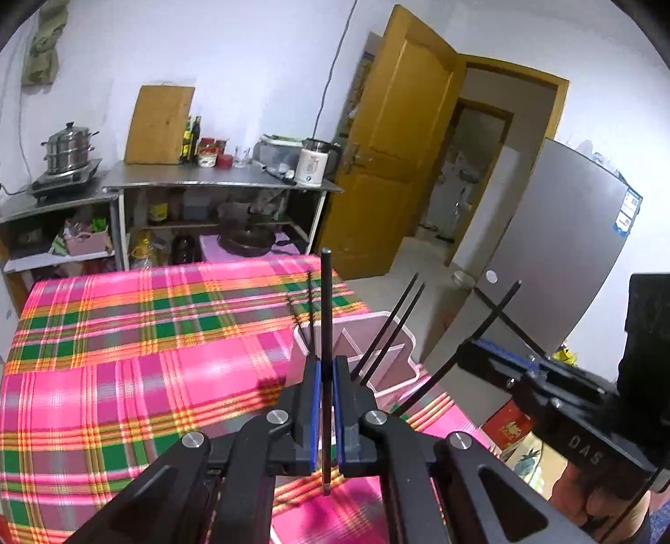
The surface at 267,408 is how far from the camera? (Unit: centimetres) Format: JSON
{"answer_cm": 33.4}

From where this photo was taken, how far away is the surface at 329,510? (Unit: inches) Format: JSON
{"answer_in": 9.0}

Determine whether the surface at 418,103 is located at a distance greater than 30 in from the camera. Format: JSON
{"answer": true}

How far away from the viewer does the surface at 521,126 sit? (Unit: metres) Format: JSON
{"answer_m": 2.066}

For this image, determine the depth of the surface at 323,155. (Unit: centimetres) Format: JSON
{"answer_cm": 127.1}

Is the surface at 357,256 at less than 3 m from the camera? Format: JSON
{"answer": true}

